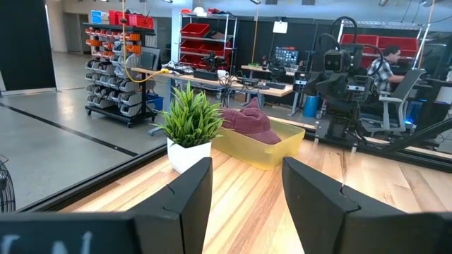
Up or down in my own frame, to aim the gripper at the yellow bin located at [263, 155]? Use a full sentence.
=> In the end effector's frame, pointing straight at the yellow bin located at [263, 155] requires the gripper to move down.
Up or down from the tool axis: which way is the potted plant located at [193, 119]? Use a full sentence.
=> To aim directly at the potted plant located at [193, 119], the end effector must shift, in its own frame, down.
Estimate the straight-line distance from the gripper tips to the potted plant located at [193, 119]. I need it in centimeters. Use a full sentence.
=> Measured from the fingertips, the potted plant located at [193, 119] is 33.1 centimeters away.
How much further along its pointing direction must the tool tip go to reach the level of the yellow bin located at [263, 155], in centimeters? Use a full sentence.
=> The remaining forward travel before the fingers are even with the yellow bin located at [263, 155] is 35.5 centimeters.
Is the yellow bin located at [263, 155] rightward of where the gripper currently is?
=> yes
